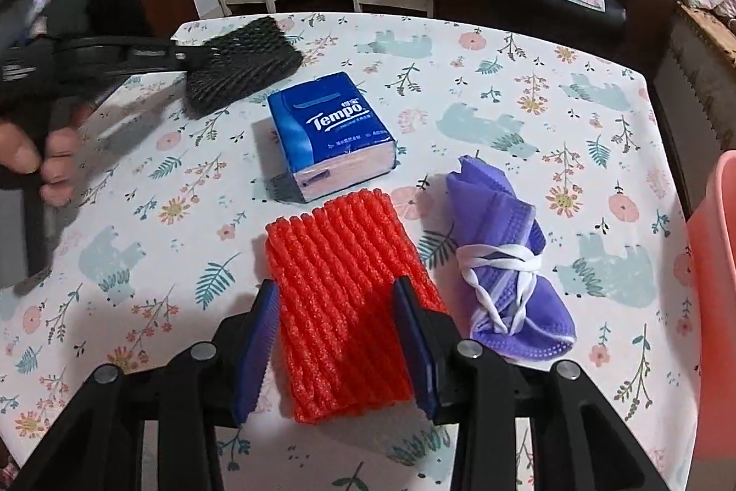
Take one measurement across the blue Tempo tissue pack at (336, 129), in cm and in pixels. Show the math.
Real span: about 5.0 cm
Opposite edges: (283, 150), (376, 115)
Span in pixels = sqrt((376 - 283)^2 + (150 - 115)^2) = 99 px
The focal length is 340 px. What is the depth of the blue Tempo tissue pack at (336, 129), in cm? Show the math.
Depth = focal length * real span / span in pixels = 340 * 5.0 / 99 = 17.2 cm
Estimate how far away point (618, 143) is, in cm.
17.0
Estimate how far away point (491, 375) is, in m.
0.07
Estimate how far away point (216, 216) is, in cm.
17.7
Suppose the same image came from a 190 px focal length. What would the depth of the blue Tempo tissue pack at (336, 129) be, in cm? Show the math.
Depth = focal length * real span / span in pixels = 190 * 5.0 / 99 = 9.6 cm
